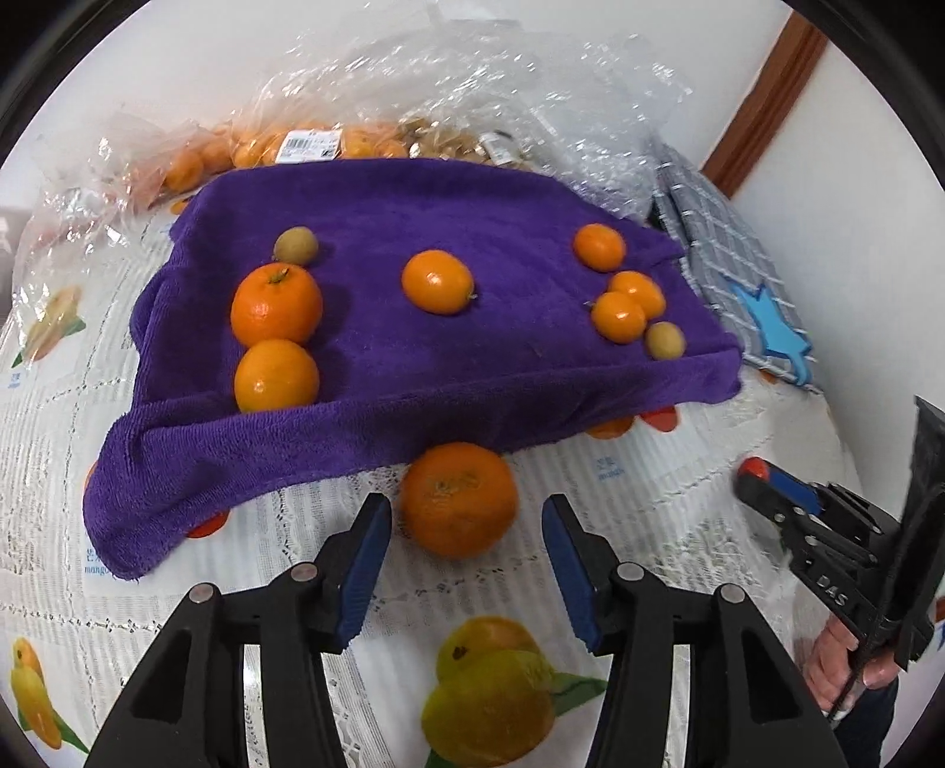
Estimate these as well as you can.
Looking at the front of a transparency of this image, is the large orange at x=459, y=500 on the left or right of the greenish-brown fruit at x=296, y=244? Answer: right
Which would survive longer if the image were gradually cropped from the right: the large orange at x=459, y=500 or the greenish-brown fruit at x=296, y=244? Answer: the greenish-brown fruit
